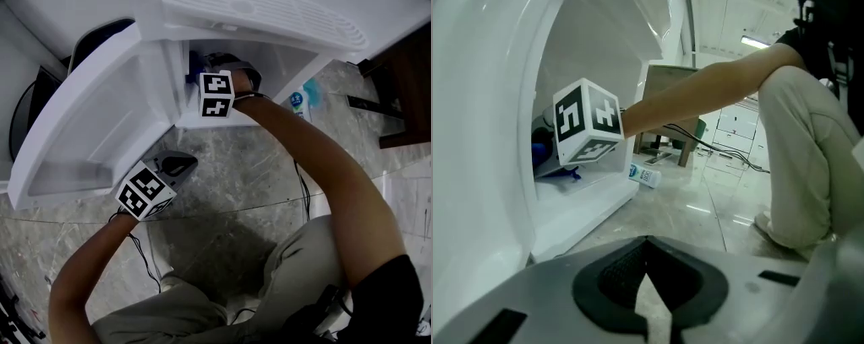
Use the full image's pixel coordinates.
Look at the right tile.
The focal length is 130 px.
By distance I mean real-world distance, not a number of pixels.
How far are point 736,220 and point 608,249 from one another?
43.2 centimetres

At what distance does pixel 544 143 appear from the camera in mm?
182

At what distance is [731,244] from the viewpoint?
0.253m

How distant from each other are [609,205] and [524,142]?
0.614 ft

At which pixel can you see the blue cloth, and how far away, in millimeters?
(544, 155), 179 millimeters

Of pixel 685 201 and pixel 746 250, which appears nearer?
pixel 746 250

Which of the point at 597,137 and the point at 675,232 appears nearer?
the point at 597,137

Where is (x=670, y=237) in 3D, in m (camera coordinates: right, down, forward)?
(0.049, 0.140, 0.253)

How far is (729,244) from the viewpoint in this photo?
25.3 cm

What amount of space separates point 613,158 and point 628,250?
0.290 meters

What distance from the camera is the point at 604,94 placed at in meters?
0.138

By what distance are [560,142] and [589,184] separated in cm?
13.1

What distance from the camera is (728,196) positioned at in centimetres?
55.2

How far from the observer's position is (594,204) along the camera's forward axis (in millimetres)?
232

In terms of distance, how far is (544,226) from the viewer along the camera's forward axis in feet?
0.458

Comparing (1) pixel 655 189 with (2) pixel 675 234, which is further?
(1) pixel 655 189

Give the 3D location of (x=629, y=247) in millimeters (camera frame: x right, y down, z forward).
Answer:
(-13, 55, 84)

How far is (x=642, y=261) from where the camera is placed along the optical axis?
92 mm

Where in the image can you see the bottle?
(647, 175)
